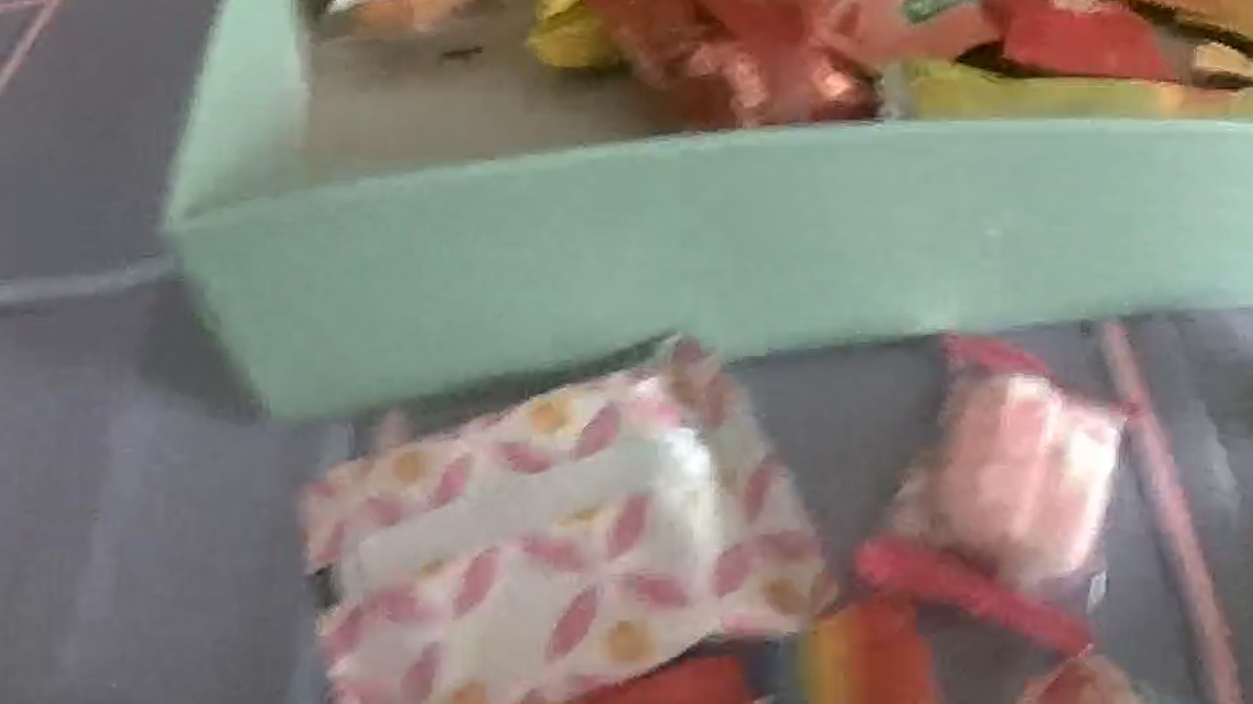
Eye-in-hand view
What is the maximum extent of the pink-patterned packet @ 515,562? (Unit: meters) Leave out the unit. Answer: 0.085
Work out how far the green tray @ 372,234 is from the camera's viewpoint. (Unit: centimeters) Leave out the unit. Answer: 15.4
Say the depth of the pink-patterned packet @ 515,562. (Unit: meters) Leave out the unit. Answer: 0.164
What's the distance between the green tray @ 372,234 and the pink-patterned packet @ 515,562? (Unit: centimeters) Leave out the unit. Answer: 5.9
